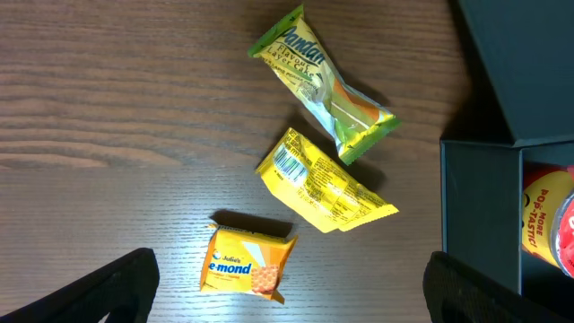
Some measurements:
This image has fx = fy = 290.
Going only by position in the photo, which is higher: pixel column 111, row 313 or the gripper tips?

the gripper tips

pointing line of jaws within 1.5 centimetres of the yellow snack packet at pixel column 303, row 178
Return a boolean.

false

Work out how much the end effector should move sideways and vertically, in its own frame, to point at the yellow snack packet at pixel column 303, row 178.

1.1 centimetres to the right, then 3.6 centimetres down

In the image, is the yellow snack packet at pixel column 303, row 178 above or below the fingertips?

above

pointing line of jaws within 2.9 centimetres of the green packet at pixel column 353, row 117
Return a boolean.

false

